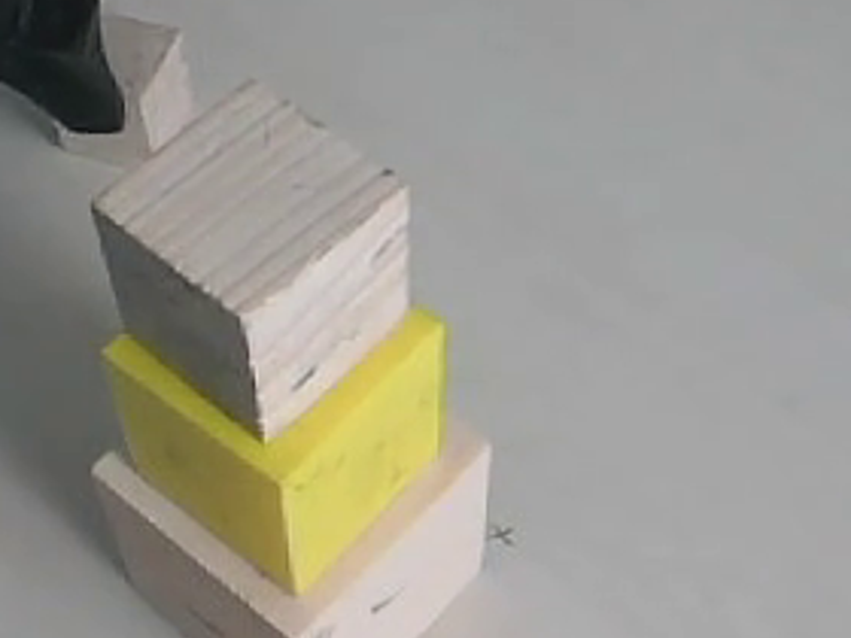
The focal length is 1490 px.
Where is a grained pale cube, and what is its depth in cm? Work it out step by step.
Position in the image: (253, 244)
Endpoints: (161, 153), (363, 355)
Apparent span = √((363 − 161)² + (355 − 153)²) = 286 px
Physical span ≈ 6.7 cm
Distance from the camera = focal length × physical span ÷ apparent span = 1490 × 6.7 ÷ 286 = 34.9 cm
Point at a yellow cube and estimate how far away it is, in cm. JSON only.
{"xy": [287, 499], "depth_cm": 35.3}
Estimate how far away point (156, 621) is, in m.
0.486
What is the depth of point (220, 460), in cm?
36.1
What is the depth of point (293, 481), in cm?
35.0
